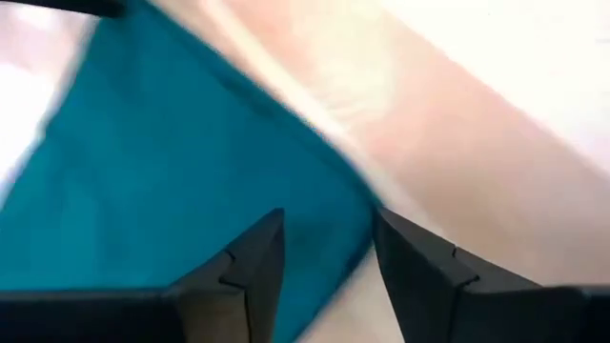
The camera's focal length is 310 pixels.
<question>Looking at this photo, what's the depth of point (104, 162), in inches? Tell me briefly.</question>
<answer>From the viewpoint of this photo, point (104, 162) is 7.4 in away.</answer>
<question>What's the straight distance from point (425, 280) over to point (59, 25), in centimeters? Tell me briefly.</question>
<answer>A string stretched from point (425, 280) to point (59, 25) would measure 29.0 cm.</answer>
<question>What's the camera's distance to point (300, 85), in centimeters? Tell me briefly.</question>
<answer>The depth of point (300, 85) is 14.0 cm.</answer>
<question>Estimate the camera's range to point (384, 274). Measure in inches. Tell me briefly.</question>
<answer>The camera is separated from point (384, 274) by 3.8 in.</answer>
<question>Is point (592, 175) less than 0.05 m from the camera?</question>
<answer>No</answer>
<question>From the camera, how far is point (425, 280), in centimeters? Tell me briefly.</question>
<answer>Point (425, 280) has a depth from the camera of 7.2 cm.</answer>
